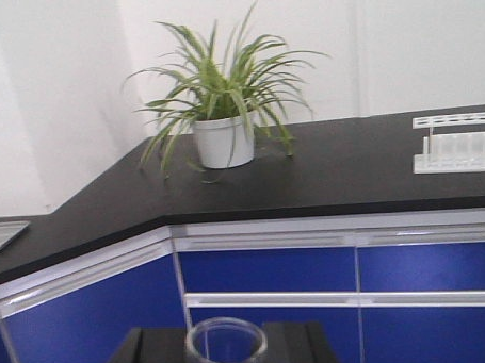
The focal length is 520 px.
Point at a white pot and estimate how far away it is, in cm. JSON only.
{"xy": [225, 143], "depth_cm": 130.8}
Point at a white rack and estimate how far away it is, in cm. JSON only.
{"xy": [469, 151], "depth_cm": 109.6}
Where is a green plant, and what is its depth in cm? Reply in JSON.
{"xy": [248, 85], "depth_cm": 131.6}
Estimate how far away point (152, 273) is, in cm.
115.4
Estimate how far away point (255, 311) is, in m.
1.194
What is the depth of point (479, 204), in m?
0.963
